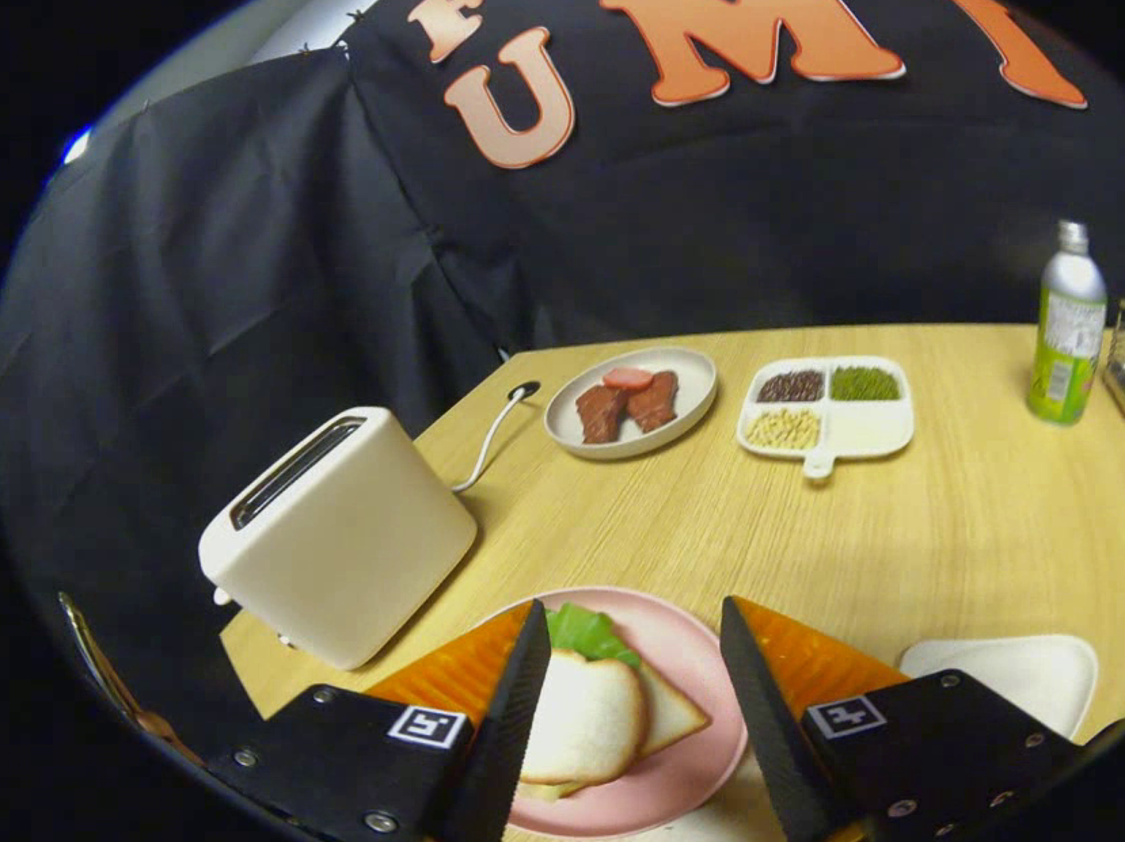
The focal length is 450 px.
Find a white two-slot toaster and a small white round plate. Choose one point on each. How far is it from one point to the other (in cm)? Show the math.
White two-slot toaster: at (337, 541), depth ≈ 25.8 cm
Small white round plate: at (662, 358), depth ≈ 56.8 cm
Difference across the image ≈ 31.8 cm
Depth difference = 56.8 − 25.8 = 31.0 cm
Straight-line distance = √(difference across the image² + depth difference²) = √(31.8² + 31.0²) = 44.4 cm
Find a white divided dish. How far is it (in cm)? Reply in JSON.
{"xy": [862, 426], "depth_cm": 33.9}
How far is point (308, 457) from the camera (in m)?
0.315
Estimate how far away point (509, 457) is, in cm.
50.9
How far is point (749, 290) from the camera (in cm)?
68.3
